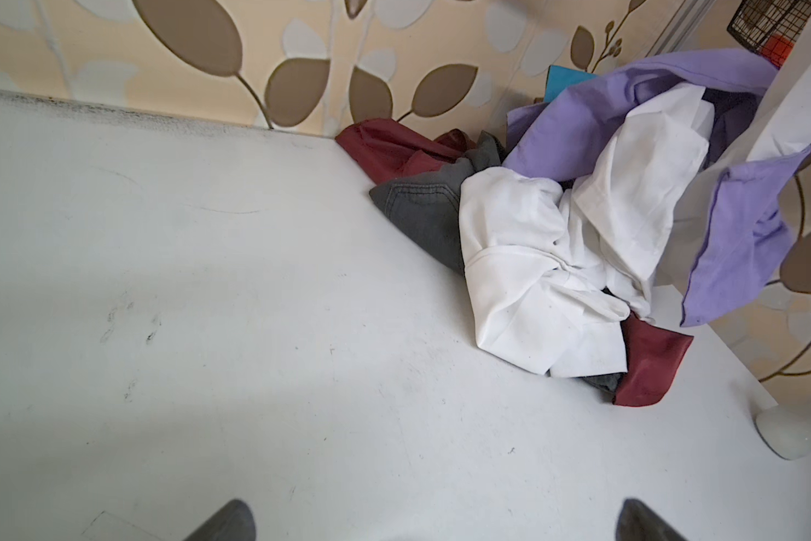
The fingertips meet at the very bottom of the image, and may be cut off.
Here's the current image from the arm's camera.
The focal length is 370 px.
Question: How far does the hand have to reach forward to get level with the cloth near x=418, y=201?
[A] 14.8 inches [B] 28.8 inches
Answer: [A]

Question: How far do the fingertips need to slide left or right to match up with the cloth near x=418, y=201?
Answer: left by 0.6 inches

